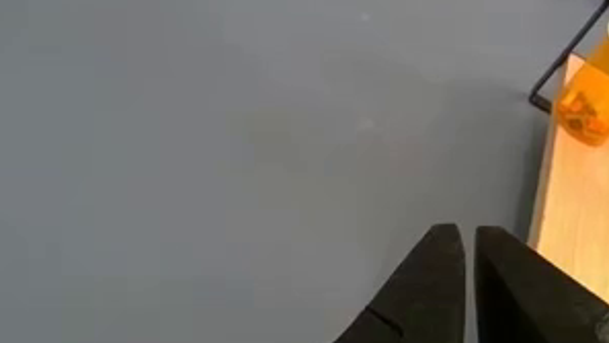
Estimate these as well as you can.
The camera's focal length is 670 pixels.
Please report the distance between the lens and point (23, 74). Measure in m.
0.328 metres.
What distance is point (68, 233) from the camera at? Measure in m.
0.288 metres.
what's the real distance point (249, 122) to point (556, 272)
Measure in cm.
27.8 centimetres.
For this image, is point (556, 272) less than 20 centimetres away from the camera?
Yes.
